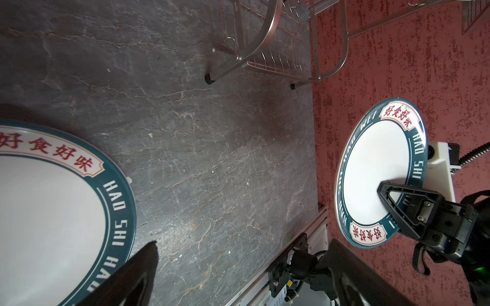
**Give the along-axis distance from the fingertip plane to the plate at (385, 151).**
Something like 0.140 metres.

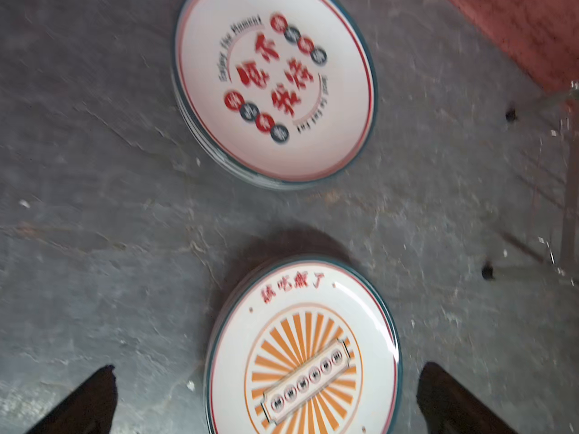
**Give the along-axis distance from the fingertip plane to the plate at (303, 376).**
Something like 0.119 metres.

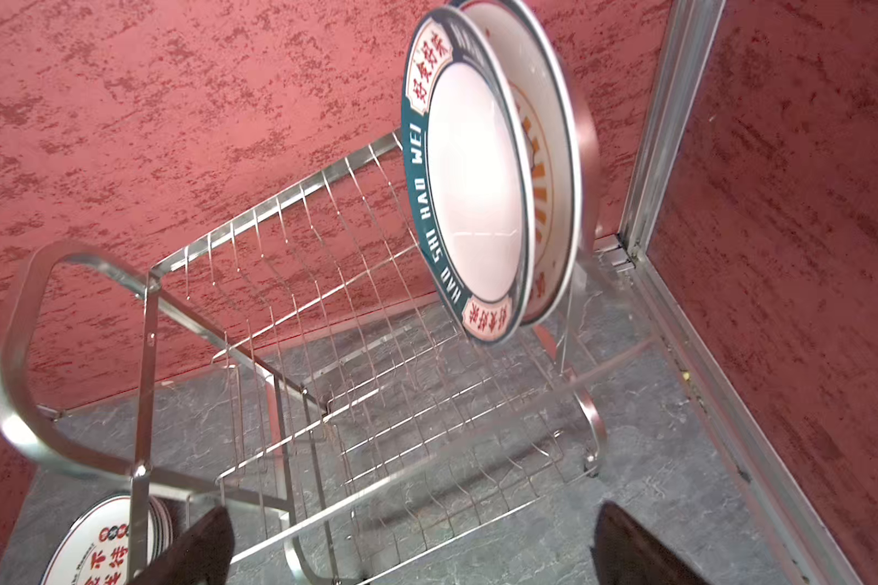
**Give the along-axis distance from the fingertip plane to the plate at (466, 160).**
Something like 0.204 metres.

